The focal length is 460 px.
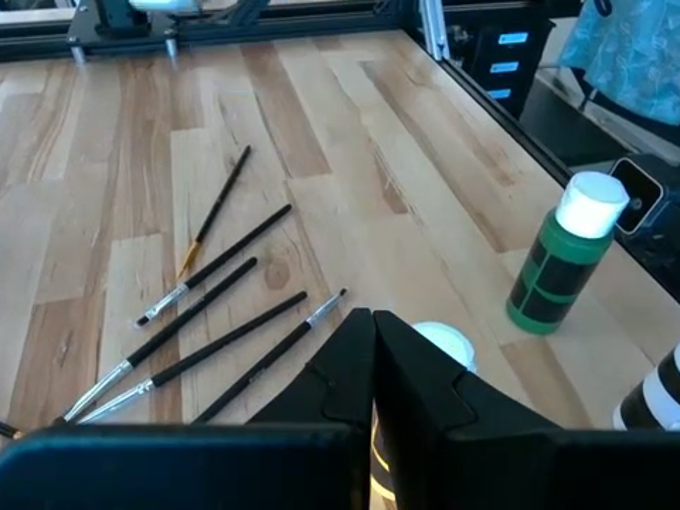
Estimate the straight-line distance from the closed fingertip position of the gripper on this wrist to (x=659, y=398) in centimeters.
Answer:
17.2

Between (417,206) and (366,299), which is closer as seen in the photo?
(366,299)

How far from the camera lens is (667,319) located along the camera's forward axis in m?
0.291

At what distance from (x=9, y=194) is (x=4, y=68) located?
0.261 metres

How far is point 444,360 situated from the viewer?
0.259 feet

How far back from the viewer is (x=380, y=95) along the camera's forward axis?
49.5 cm

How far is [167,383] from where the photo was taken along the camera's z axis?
9.74 inches

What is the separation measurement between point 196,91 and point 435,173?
27.7 centimetres

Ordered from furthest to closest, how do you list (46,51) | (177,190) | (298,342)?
(46,51) → (177,190) → (298,342)

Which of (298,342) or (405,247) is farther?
(405,247)

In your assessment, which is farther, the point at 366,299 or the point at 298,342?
the point at 366,299

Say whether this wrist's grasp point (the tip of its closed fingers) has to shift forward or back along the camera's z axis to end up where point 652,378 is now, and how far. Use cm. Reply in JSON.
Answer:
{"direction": "forward", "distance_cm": 10.3}

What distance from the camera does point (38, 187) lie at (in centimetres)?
36.4

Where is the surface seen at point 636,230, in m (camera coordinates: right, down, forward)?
(0.209, -0.017, 0.325)

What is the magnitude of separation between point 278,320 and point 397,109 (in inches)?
11.29

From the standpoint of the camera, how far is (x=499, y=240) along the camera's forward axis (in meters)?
0.338

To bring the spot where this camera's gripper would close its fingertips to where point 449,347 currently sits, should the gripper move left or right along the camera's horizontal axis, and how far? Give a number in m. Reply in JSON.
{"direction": "right", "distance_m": 0.029}

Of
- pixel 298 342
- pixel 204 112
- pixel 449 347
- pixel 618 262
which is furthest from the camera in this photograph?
pixel 204 112

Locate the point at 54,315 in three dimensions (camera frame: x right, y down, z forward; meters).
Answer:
(-0.176, 0.037, 0.276)

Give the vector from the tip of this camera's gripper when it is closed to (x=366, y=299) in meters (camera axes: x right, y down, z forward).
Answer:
(0.009, 0.009, 0.185)

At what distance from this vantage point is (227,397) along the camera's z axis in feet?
0.785

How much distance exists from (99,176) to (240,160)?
117mm

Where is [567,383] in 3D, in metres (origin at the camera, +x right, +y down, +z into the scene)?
(0.127, 0.071, 0.256)

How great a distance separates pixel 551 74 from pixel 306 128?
7.819ft

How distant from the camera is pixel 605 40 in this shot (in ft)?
6.732

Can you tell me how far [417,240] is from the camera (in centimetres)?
33.6

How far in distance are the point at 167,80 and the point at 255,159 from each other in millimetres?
194
